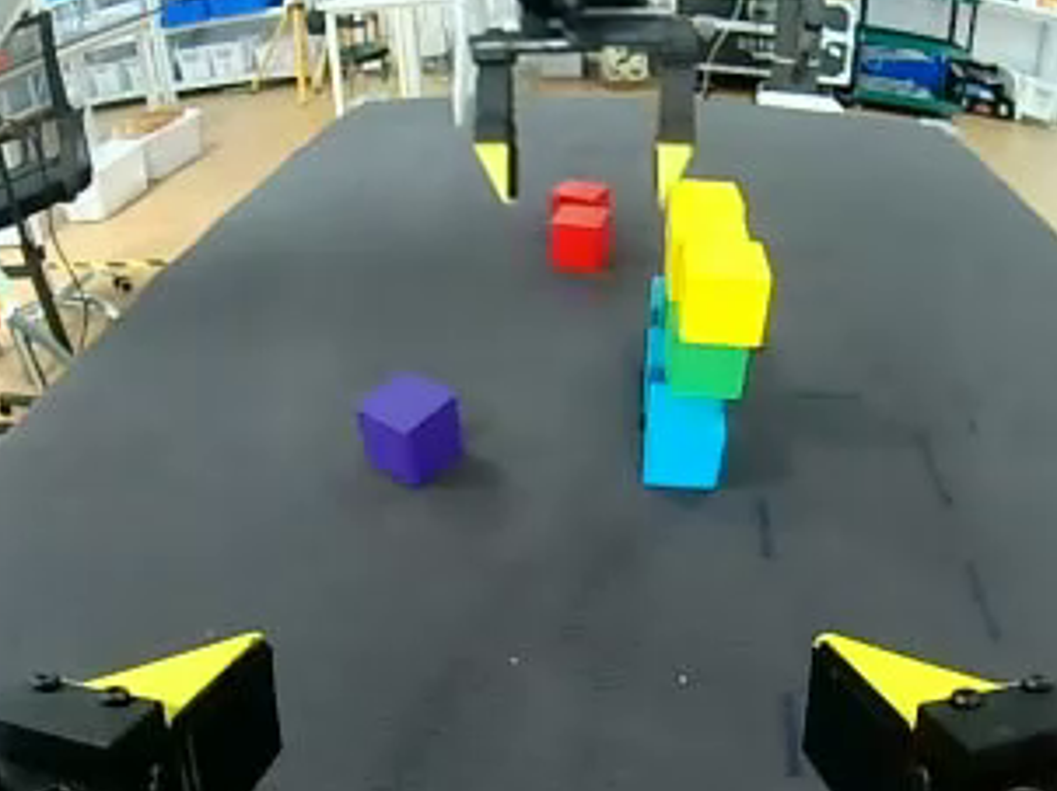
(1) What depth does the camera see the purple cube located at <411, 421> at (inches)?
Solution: Roughly 11.1 inches from the viewpoint.
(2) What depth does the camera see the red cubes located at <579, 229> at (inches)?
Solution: Roughly 16.9 inches from the viewpoint.
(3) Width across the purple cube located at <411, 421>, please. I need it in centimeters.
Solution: 4.3 centimeters
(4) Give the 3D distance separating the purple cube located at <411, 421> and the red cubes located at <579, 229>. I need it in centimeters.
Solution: roughly 19.5 centimeters
